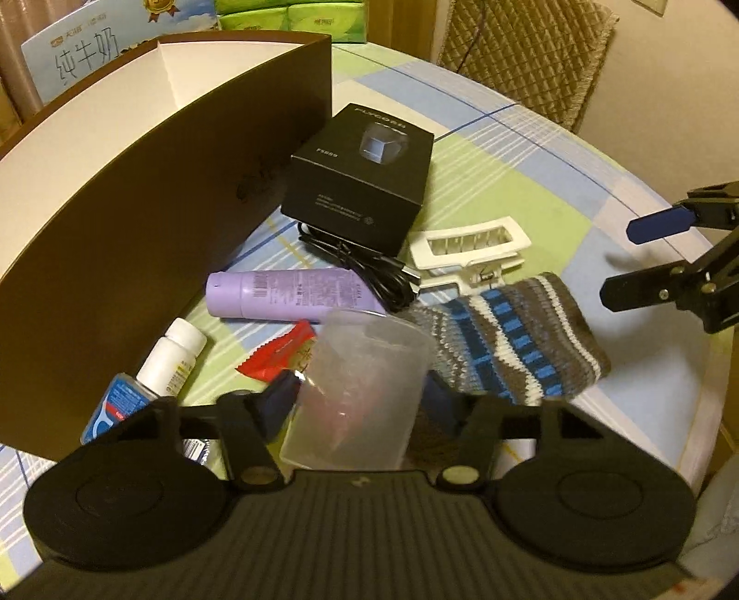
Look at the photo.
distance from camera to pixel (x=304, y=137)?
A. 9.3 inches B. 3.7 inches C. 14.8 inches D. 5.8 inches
A.
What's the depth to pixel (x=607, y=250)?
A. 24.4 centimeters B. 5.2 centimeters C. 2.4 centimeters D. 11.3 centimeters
A.
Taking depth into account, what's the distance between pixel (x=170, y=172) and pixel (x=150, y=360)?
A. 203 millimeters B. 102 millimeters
B.
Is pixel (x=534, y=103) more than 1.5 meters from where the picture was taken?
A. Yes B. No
B.
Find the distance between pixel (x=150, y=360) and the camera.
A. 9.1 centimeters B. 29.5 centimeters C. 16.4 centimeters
C.
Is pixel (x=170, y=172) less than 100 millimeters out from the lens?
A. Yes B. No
B.
